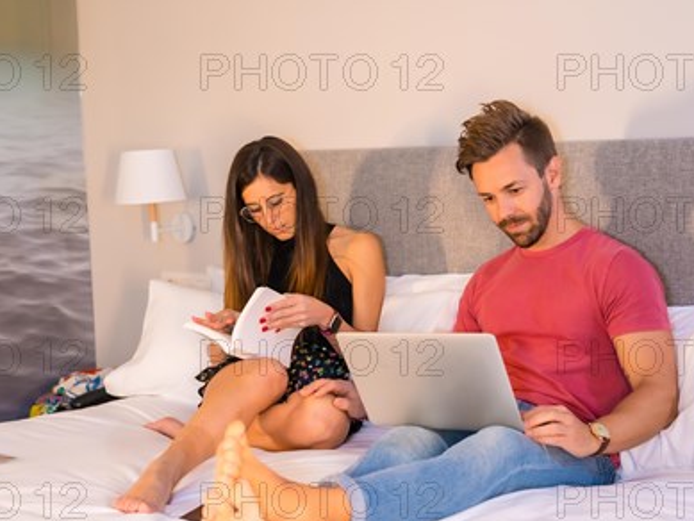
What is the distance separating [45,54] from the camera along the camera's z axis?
4.06 metres

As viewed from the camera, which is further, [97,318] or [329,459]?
[97,318]

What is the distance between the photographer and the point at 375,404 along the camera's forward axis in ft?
7.79

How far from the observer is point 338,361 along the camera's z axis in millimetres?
2766

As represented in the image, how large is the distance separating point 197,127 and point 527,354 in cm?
174

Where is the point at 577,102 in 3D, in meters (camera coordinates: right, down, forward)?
(0.58, -0.40, 2.92)

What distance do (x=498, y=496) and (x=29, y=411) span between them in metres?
2.41

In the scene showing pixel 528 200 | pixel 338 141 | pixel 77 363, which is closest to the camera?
pixel 528 200

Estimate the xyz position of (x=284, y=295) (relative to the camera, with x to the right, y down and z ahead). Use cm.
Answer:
(-14, 8, 269)

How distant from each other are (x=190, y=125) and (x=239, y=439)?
2219 mm

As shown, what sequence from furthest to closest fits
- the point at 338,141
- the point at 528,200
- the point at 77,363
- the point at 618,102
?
the point at 77,363 → the point at 338,141 → the point at 618,102 → the point at 528,200

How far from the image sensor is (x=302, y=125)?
138 inches

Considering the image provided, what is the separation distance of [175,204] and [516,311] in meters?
1.76

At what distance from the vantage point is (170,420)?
284 cm

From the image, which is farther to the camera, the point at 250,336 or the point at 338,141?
the point at 338,141

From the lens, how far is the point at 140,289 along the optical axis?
13.4 feet

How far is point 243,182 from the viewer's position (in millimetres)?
2998

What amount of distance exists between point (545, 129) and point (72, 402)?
1.80m

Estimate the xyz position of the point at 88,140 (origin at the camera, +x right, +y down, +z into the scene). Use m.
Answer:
(-0.92, -0.43, 4.14)

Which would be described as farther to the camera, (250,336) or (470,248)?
(470,248)

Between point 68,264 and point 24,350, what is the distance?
343 mm

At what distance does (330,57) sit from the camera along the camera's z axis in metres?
3.44

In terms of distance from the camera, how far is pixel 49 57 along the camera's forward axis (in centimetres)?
406
